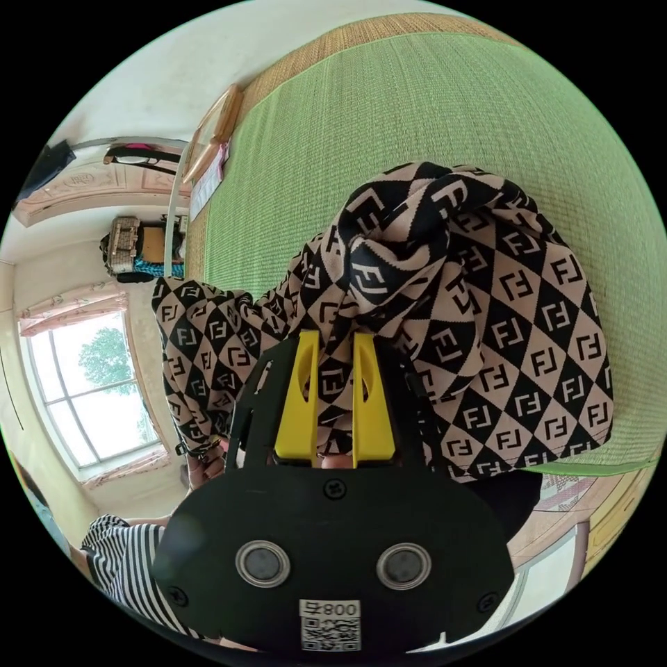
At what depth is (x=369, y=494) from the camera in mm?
43

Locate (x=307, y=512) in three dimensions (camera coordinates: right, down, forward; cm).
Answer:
(-0.7, 4.5, 3.9)

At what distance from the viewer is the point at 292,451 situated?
6.1 centimetres

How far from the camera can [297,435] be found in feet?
0.21

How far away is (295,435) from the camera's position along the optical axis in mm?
65

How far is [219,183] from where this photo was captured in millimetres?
379

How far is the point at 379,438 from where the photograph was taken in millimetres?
65

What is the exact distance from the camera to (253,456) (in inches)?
2.24

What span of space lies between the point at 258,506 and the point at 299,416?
3.7cm

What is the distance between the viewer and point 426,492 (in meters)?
0.04

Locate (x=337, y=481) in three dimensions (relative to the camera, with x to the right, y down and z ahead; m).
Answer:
(0.001, 0.040, 0.047)

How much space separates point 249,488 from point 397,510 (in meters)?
0.04

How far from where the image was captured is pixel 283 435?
6.5cm

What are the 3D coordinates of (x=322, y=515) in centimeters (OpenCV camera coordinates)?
(-0.4, 4.6, 3.8)
